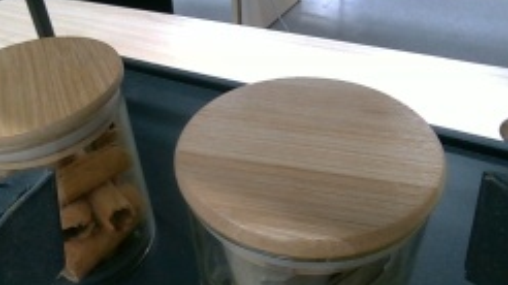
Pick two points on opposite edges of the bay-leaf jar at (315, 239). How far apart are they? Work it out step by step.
True size ≈ 5.1 cm
Opposite edges: (195, 239), (418, 239)
Apparent size = 418 − 195 = 223 px
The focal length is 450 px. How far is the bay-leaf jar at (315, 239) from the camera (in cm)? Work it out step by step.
Depth = focal length × true size ÷ apparent size = 450 × 5.1 ÷ 223 = 10.3 cm
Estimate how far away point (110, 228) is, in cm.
15.9
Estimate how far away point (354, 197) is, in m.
0.10
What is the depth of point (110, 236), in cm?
16.2
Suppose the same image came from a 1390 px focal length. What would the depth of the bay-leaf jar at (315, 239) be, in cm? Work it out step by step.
Depth = focal length × true size ÷ apparent size = 1390 × 5.1 ÷ 223 = 31.8 cm
